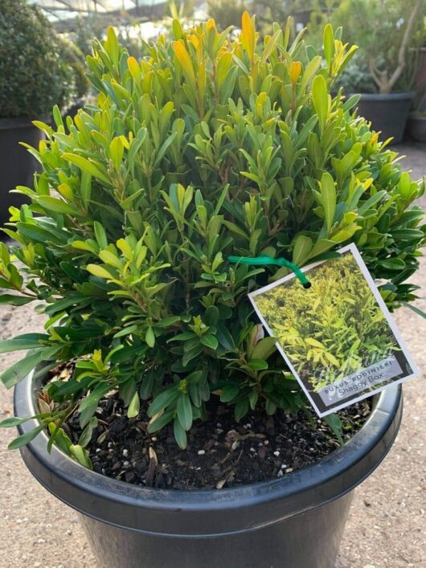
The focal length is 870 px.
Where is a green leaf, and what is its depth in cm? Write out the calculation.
Pixel: (328, 198)
Edges: (326, 172), (329, 232)
Apparent size = √((329 − 326)² + (232 − 172)²) = 60 px
Actual size ≈ 4.8 cm
Distance from the camera = focal length × actual size / apparent size = 870 × 4.8 / 60 = 69.6 cm
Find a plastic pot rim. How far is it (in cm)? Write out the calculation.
Pixel: (210, 500)
Edges: (46, 488), (377, 465)
Apparent size = √((377 − 46)² + (488 − 465)²) = 332 px
Actual size ≈ 28.7 cm
Distance from the camera = focal length × actual size / apparent size = 870 × 28.7 / 332 = 75.2 cm
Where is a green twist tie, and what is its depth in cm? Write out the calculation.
Pixel: (272, 262)
Edges: (228, 256), (310, 283)
Apparent size = √((310 − 228)² + (283 − 256)²) = 86 px
Actual size ≈ 7.1 cm
Distance from the camera = focal length × actual size / apparent size = 870 × 7.1 / 86 = 71.8 cm
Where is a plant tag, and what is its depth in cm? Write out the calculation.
Pixel: (335, 333)
Edges: (293, 275), (377, 390)
Apparent size = √((377 − 293)² + (390 − 275)²) = 142 px
Actual size ≈ 12.3 cm
Distance from the camera = focal length × actual size / apparent size = 870 × 12.3 / 142 = 75.4 cm
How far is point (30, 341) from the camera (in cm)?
76.5
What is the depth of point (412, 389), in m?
1.39
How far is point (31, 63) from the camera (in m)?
2.07
